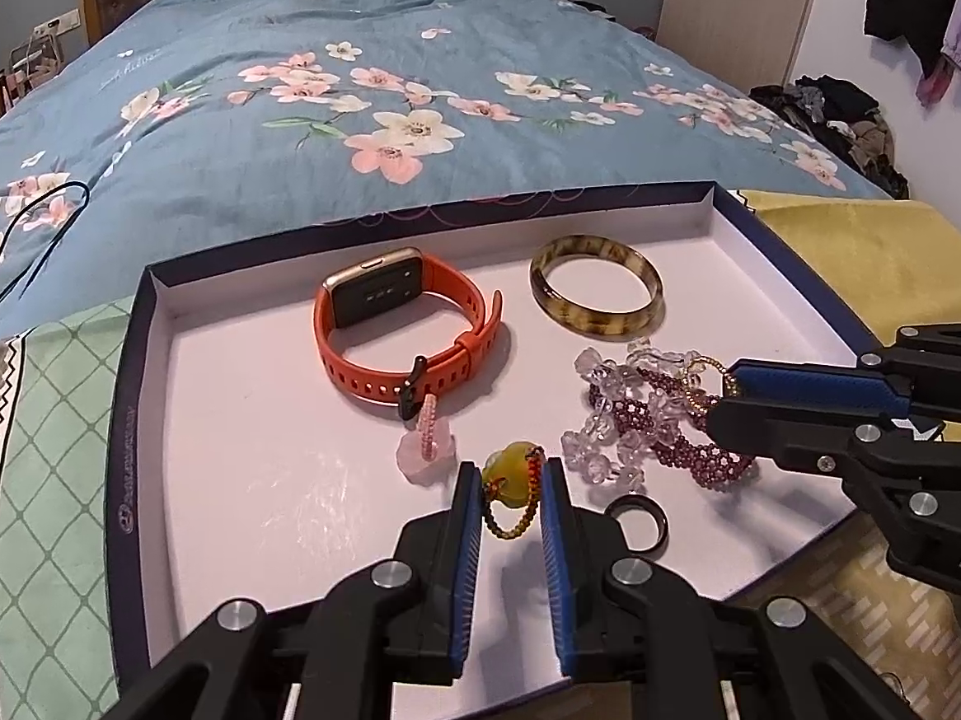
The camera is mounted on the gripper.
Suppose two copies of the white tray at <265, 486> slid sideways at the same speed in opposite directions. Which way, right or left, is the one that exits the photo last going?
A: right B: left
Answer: A: right
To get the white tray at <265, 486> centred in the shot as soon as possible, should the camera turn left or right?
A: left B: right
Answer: A: left
